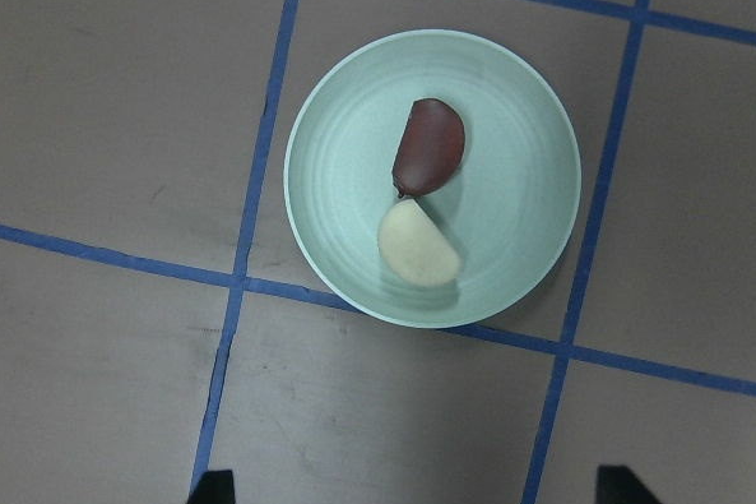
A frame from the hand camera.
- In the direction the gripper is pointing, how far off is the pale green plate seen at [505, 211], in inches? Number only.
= 10.6
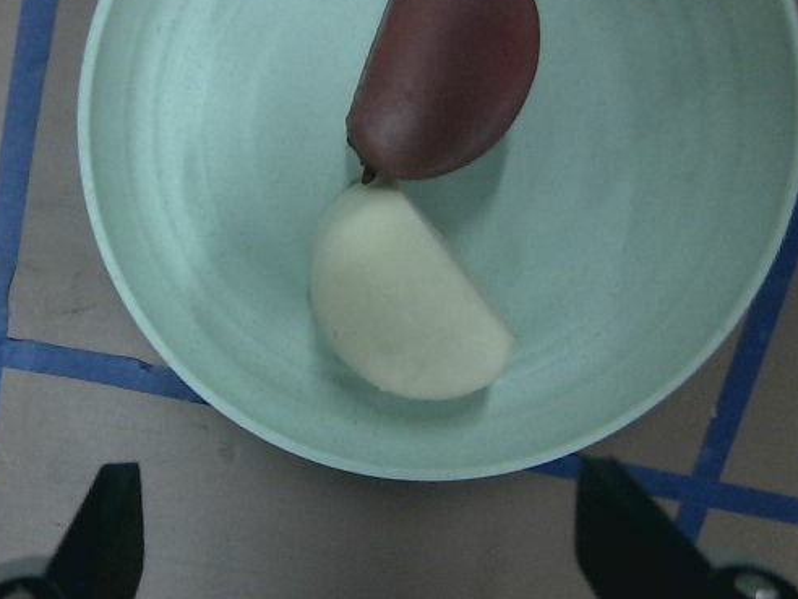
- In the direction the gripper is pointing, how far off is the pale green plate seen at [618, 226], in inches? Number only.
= 3.0
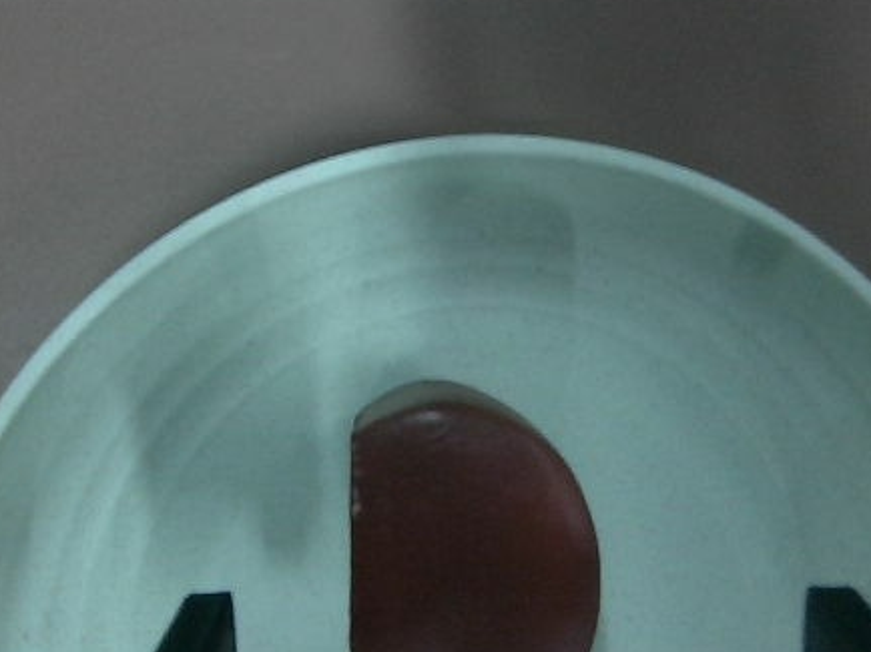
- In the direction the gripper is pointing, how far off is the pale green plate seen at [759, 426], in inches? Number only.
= 1.1
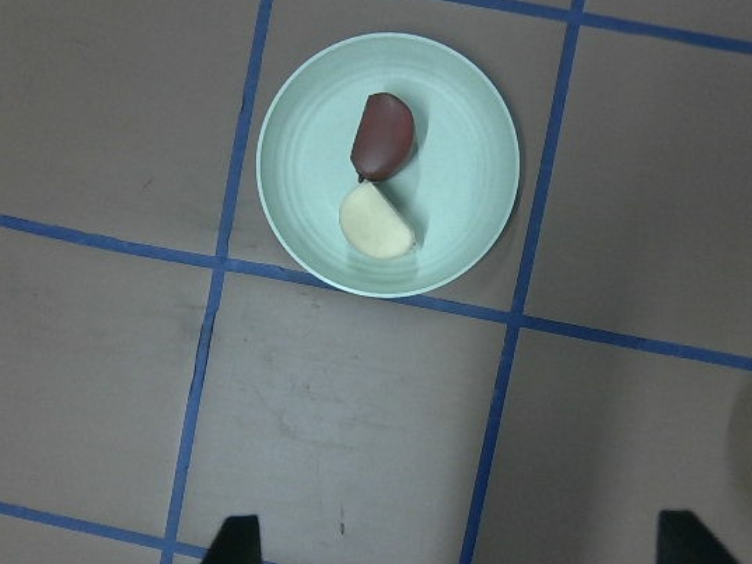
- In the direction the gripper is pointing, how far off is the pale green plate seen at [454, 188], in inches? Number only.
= 14.4
